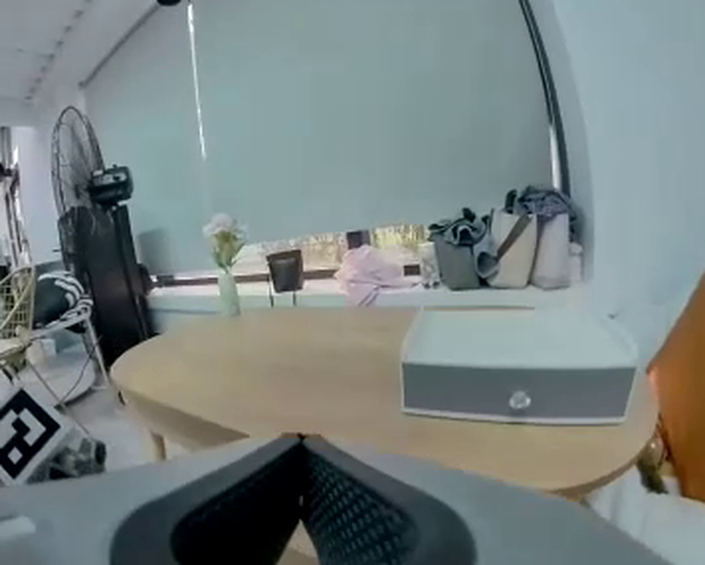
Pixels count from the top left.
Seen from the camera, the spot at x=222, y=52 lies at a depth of 135.4 centimetres.
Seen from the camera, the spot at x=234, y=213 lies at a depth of 158.0 centimetres.
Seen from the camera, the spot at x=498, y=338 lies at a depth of 31.6 centimetres.
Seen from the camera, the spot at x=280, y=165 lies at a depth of 141.3 centimetres.
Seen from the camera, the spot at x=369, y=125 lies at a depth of 122.6 centimetres.
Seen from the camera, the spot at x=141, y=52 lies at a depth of 154.6 centimetres.
